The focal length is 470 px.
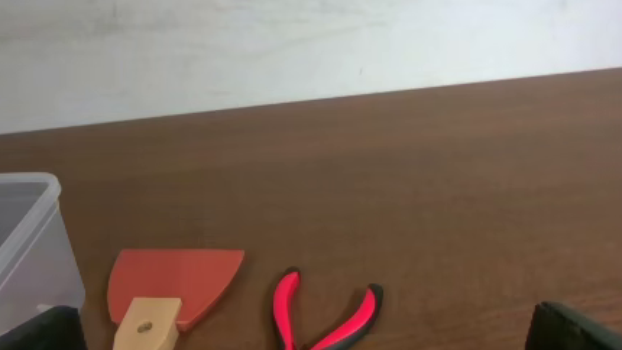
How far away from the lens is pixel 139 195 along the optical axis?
45.7 cm

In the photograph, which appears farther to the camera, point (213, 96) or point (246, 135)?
point (213, 96)

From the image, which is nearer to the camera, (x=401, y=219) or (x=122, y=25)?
(x=401, y=219)

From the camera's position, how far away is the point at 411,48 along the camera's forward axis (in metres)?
0.618

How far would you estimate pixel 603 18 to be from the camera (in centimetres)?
62.5

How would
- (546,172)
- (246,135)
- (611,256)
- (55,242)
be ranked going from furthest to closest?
(246,135) → (546,172) → (611,256) → (55,242)

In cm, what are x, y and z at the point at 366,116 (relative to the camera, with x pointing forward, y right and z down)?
(58.0, 6.9, -7.3)

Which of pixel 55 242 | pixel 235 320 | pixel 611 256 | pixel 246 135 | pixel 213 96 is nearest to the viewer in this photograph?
pixel 55 242

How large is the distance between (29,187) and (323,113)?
0.365m

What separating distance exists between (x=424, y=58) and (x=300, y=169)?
10.44 inches

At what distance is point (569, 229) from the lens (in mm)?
379

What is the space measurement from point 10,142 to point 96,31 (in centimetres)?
17.6

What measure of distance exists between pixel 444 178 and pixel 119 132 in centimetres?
39.4

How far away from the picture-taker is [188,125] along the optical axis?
1.939 ft

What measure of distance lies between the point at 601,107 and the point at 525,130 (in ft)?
0.393

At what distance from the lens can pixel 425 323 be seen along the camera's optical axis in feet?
1.016

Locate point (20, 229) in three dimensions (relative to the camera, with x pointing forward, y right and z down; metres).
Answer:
(0.254, -0.158, 0.029)

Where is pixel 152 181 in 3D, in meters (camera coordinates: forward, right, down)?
(0.480, -0.162, 0.006)

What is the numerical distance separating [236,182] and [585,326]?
1.332 feet

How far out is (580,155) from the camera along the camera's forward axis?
0.472 meters

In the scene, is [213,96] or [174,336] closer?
[174,336]

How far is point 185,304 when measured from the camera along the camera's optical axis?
12.63 inches

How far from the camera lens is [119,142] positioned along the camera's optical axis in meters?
0.559
